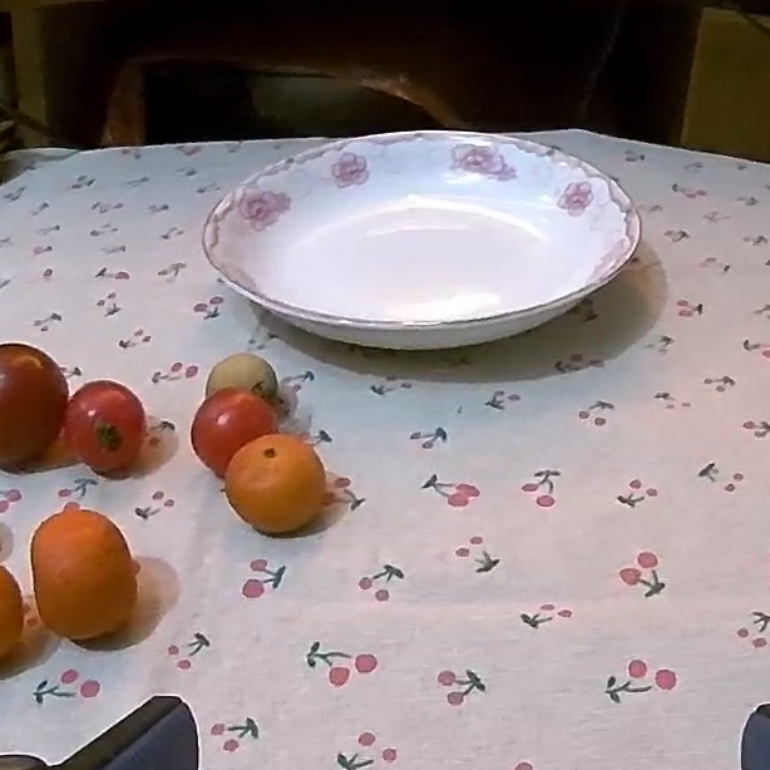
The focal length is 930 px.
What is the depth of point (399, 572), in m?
0.27
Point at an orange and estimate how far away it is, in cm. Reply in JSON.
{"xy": [276, 483], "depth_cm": 26.8}
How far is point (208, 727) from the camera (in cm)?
22.5
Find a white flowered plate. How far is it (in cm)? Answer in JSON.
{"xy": [415, 240], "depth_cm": 40.6}
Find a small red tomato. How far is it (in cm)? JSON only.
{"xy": [102, 421], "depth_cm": 28.2}
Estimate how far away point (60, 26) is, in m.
0.48
